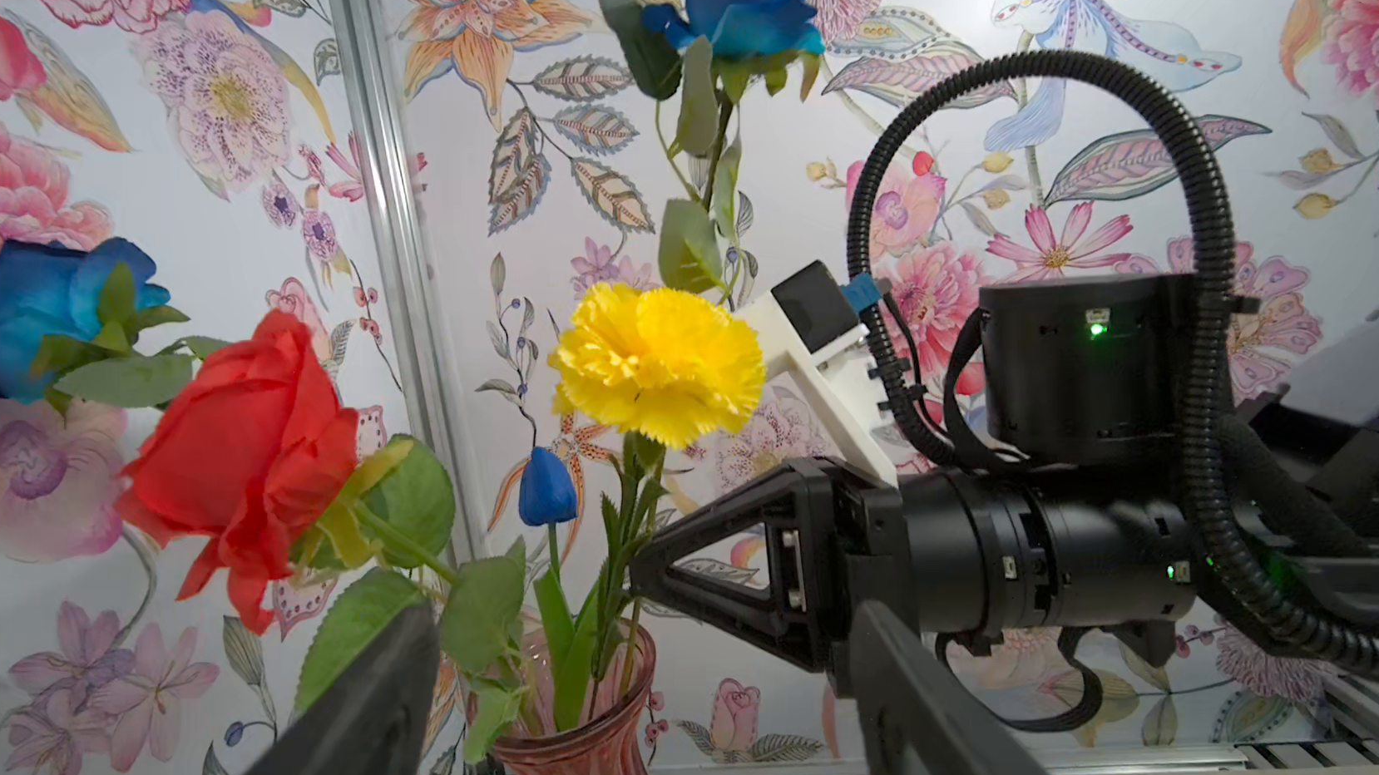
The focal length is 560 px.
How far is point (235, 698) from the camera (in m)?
0.349
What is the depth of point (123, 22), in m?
0.359
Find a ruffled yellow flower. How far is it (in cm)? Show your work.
Location: (659, 362)
Endpoints: (563, 334), (761, 395)
Size in pixels = √((761 − 563)² + (395 − 334)²) = 207 px
Real size ≈ 7.1 cm
Distance from the camera = focal length × real size ÷ size in pixels = 560 × 7.1 ÷ 207 = 19.2 cm
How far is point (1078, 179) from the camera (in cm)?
47.3
